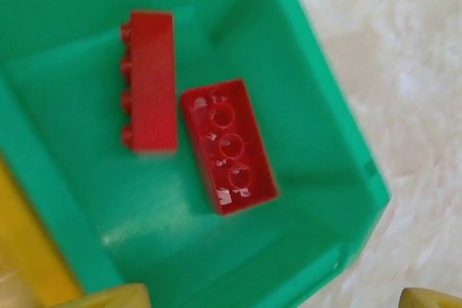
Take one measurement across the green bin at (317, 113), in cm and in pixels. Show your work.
Physical size ≈ 11.9 cm
Opposite edges: (28, 196), (310, 27)
Apparent size = √((310 − 28)² + (196 − 27)²) = 329 px
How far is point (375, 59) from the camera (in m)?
0.277
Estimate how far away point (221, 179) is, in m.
0.192
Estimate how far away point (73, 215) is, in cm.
11.5
